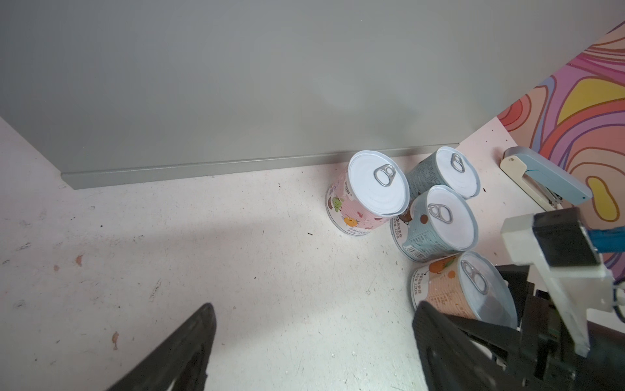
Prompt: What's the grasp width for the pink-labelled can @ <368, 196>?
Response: Maybe 2.6 inches.

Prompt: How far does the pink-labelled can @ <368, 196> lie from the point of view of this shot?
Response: It's about 8.7 inches away.

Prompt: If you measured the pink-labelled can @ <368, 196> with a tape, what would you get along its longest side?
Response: I'd say 3.8 inches.

